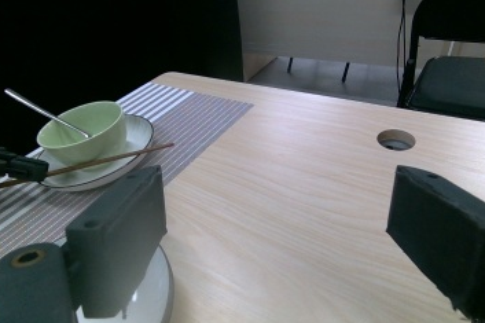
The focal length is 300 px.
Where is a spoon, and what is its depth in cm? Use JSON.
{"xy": [68, 125], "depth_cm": 45.6}
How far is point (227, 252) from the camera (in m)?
0.317
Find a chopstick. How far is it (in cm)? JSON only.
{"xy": [105, 160], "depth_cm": 41.6}
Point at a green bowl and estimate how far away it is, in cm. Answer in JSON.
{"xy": [96, 117], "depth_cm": 47.8}
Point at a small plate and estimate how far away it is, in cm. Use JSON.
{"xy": [87, 179], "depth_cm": 43.2}
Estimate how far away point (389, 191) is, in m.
0.348
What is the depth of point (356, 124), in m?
0.458
